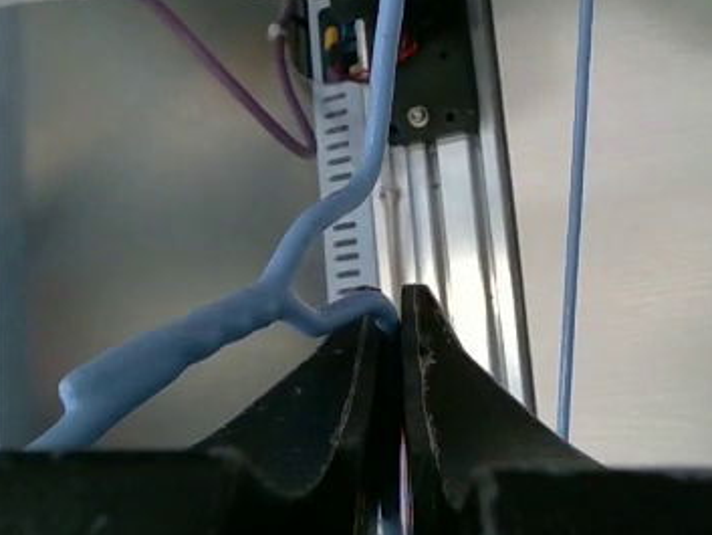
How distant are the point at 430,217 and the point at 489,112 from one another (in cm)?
7.4

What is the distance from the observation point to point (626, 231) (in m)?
0.429

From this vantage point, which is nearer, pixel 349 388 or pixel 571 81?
pixel 349 388

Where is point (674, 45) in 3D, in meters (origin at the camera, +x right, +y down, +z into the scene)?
(0.176, -0.122, 0.416)

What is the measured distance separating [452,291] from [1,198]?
17.52 inches

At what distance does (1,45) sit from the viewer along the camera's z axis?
72.8cm

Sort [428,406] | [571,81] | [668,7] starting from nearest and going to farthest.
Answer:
[428,406] → [668,7] → [571,81]

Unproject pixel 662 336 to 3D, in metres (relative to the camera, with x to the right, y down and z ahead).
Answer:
(0.165, 0.037, 0.419)

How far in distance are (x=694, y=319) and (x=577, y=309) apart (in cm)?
6.3

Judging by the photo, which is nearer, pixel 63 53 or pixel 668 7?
pixel 668 7

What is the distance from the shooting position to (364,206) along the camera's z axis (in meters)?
0.515

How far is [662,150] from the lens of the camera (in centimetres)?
41.9

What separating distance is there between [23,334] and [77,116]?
0.621 ft

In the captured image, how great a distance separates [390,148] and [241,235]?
0.441 ft

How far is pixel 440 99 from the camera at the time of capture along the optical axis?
478 millimetres

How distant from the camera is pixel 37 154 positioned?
0.694 metres

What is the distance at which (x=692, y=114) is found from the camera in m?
0.411

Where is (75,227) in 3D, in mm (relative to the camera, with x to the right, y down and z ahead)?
(-229, -34, 664)

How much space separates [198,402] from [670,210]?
13.94 inches

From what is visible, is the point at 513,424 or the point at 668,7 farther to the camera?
the point at 668,7

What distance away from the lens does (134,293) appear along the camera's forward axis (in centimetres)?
62.6

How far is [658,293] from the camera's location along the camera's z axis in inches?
16.53

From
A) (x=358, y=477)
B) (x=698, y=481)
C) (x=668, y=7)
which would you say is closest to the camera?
(x=698, y=481)
